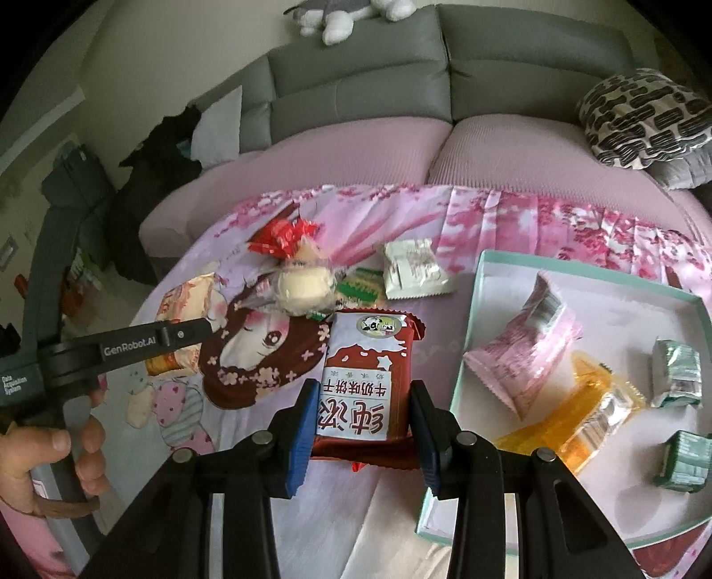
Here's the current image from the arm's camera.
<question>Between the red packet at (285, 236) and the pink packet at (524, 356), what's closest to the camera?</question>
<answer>The pink packet.</answer>
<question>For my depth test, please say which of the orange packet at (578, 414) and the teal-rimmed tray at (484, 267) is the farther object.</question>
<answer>The teal-rimmed tray.</answer>
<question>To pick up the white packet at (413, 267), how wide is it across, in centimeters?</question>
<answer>5.3 centimeters.</answer>
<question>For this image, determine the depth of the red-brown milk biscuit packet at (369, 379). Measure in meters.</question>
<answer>0.114 meters.</answer>
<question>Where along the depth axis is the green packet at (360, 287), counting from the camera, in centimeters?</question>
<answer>25.7 centimeters.</answer>
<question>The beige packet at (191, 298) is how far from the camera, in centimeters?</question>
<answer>19.3 centimeters.</answer>
